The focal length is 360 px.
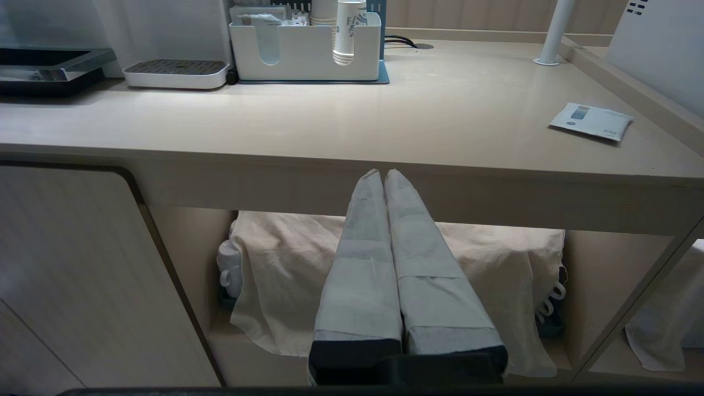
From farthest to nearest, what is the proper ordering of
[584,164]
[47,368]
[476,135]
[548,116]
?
1. [47,368]
2. [548,116]
3. [476,135]
4. [584,164]

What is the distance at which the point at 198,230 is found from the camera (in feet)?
2.402

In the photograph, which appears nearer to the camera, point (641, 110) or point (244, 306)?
point (641, 110)

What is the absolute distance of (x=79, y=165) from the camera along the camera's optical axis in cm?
52.2

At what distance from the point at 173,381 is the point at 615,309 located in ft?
3.316

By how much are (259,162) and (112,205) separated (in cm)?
26.5

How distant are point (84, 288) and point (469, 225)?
80.8 cm

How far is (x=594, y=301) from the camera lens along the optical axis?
703mm

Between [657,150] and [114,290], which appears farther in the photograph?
[114,290]

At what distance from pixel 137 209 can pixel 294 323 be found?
432mm

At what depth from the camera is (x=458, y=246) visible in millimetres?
782

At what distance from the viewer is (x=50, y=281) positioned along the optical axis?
692 millimetres

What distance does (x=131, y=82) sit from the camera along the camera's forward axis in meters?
0.672

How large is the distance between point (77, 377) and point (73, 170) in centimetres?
76.2

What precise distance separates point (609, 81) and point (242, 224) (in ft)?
2.747

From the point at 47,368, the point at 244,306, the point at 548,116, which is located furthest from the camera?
the point at 47,368

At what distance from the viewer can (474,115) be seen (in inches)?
23.29

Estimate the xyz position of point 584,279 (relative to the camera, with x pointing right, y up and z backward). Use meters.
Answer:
(0.479, -0.160, -0.735)

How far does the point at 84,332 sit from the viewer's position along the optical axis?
804mm

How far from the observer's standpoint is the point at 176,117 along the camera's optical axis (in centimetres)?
57.7

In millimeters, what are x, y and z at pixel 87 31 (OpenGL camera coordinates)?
(-502, 323, -665)

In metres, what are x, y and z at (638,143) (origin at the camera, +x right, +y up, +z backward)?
(0.417, 0.086, -0.518)

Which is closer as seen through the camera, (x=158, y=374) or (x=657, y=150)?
(x=657, y=150)
